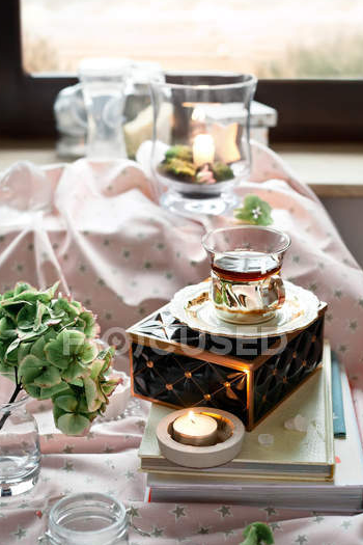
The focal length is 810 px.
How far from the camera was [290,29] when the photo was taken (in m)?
1.86

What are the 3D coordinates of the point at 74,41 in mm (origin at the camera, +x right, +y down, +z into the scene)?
(-250, -538, 1890)

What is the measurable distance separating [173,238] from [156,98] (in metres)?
0.27

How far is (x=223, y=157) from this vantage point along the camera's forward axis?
1392 millimetres

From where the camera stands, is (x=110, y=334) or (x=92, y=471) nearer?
(x=92, y=471)

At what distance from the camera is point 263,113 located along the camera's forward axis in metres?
1.60

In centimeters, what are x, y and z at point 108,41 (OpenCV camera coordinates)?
(-17, -54, 190)

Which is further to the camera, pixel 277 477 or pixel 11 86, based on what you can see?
pixel 11 86

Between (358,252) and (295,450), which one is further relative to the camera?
(358,252)

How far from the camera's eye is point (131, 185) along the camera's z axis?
144cm

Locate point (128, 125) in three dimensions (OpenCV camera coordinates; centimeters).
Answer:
(-11, -30, 163)

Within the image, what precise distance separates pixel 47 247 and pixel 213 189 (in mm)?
309

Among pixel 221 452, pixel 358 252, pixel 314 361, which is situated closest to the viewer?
pixel 221 452

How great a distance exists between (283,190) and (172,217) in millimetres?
216

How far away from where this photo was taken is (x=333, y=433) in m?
0.94

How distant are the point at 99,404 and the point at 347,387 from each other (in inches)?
16.4

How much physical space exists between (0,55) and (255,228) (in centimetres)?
105

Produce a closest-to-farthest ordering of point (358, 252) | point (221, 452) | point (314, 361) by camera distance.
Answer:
point (221, 452), point (314, 361), point (358, 252)

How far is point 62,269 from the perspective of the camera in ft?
4.24

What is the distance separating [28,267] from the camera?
129 centimetres

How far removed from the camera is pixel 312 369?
1.06 meters

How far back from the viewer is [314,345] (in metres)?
1.05

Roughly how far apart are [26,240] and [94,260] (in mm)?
116
